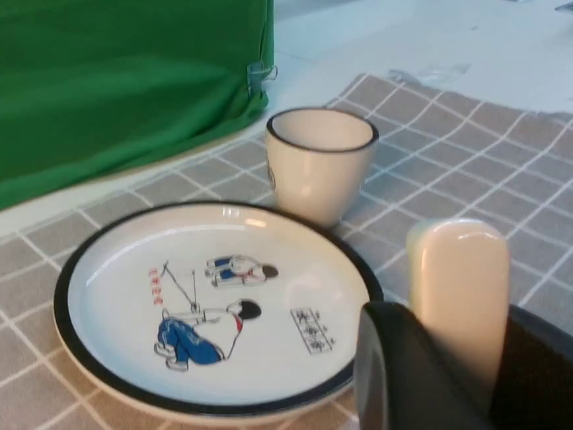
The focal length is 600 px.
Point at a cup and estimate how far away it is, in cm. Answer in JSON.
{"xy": [324, 194], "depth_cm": 42.0}
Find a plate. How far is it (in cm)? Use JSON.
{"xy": [213, 292], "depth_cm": 37.8}
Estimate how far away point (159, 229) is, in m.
0.419
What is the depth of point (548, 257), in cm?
43.1
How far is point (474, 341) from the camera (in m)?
0.107
